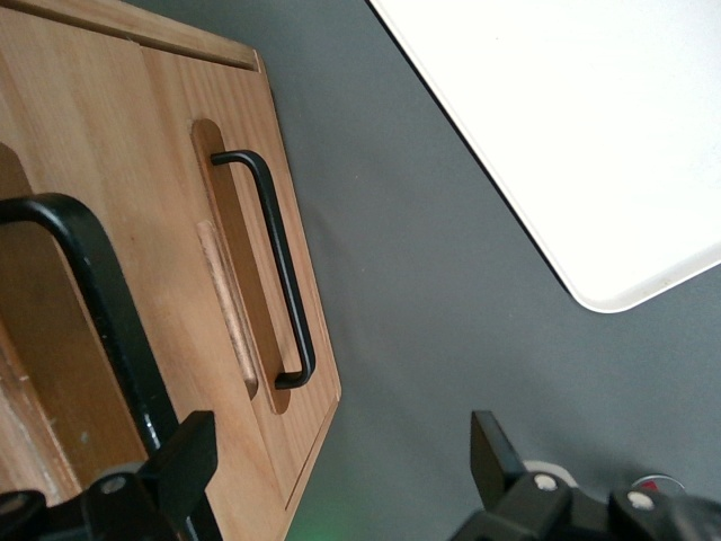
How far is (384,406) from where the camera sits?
1.531 ft

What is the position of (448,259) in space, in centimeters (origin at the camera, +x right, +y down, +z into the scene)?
(7.6, -1.0, 39.8)

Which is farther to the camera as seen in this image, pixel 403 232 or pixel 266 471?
pixel 403 232

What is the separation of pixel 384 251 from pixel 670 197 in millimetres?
238

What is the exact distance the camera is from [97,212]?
179 mm

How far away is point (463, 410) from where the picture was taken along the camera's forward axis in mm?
449

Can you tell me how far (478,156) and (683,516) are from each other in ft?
1.008

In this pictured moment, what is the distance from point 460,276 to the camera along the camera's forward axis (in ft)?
1.317

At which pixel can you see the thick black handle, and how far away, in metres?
(97, 293), 0.132 metres

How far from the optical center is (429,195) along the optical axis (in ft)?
1.253

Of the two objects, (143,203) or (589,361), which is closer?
(143,203)

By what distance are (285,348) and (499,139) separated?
9.48 inches

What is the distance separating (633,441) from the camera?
1.385 ft

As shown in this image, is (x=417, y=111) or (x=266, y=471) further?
(x=417, y=111)

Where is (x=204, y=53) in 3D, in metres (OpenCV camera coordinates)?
(-0.106, -0.142, 0.282)

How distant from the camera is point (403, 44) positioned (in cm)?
34.1

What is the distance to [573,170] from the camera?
0.351 meters

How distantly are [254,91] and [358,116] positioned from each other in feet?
0.289
